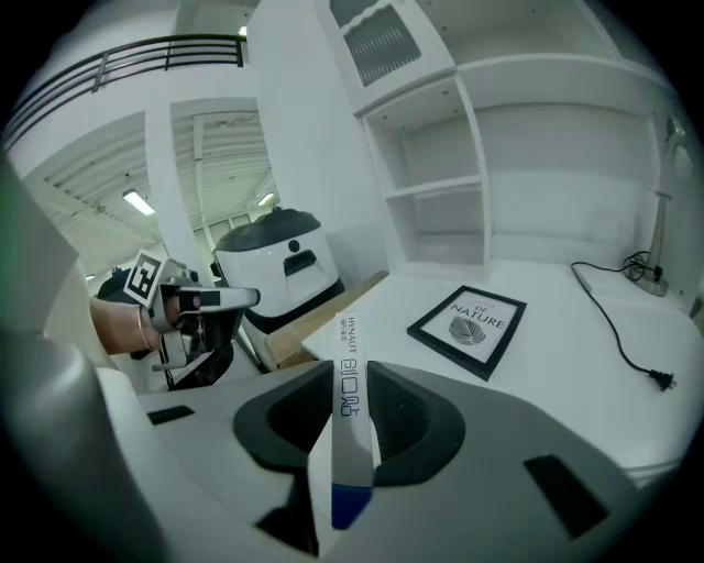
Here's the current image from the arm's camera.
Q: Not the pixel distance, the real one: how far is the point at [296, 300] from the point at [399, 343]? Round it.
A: 54 centimeters.
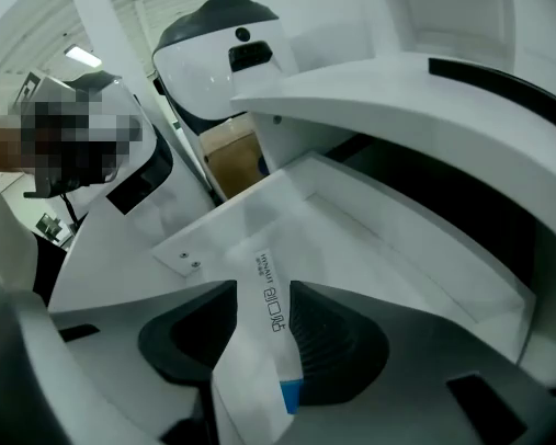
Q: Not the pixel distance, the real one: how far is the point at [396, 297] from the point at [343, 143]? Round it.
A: 30 centimeters.
